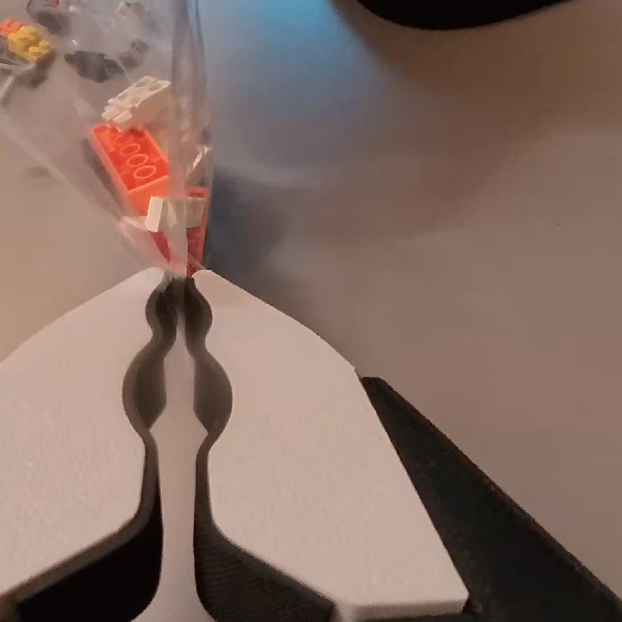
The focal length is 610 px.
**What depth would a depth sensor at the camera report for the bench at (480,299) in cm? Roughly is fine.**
21

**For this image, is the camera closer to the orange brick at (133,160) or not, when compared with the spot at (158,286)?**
Yes.

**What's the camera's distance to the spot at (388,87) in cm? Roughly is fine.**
27

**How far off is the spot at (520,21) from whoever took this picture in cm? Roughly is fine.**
29

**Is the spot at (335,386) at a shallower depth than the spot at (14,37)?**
Yes.

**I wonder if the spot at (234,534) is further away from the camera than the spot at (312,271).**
No.

